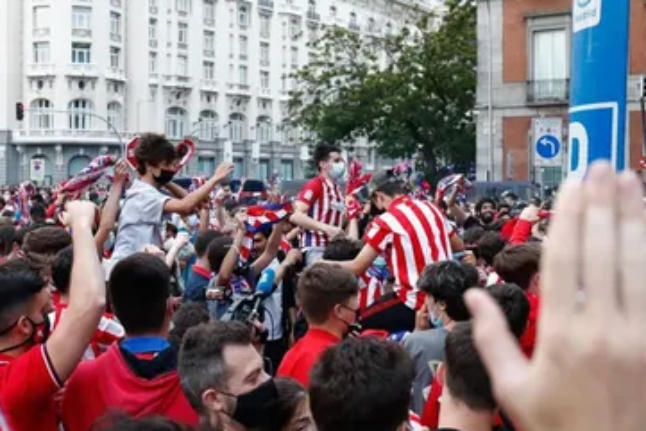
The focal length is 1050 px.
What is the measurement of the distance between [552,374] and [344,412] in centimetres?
193

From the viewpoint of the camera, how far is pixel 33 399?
11.8 ft

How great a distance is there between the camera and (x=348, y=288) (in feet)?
17.9

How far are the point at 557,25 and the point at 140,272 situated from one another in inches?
1250

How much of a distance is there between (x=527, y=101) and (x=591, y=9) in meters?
31.3

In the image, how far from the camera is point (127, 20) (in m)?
72.2

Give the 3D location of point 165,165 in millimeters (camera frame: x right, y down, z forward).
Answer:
(-1083, -344, 7185)

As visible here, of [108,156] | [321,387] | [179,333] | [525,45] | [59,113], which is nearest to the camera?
[321,387]

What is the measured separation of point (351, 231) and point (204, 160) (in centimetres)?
6792

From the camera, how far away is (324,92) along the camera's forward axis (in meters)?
47.2

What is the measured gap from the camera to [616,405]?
1202 millimetres

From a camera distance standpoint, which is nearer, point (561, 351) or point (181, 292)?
point (561, 351)

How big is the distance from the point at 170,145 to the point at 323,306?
2209mm

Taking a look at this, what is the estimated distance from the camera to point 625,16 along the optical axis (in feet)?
14.0

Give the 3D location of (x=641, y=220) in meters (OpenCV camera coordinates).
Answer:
(0.37, 0.01, 1.25)

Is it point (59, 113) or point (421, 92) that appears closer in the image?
point (421, 92)

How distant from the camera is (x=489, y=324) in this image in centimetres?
127

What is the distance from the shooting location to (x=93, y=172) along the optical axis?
20.9ft

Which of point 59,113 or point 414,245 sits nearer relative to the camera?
point 414,245

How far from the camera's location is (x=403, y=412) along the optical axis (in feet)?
10.6

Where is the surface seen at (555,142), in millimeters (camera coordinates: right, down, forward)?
(2375, -754, 10969)

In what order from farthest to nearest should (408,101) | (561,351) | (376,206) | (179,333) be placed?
(408,101) > (376,206) > (179,333) > (561,351)

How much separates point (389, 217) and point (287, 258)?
1.53 m
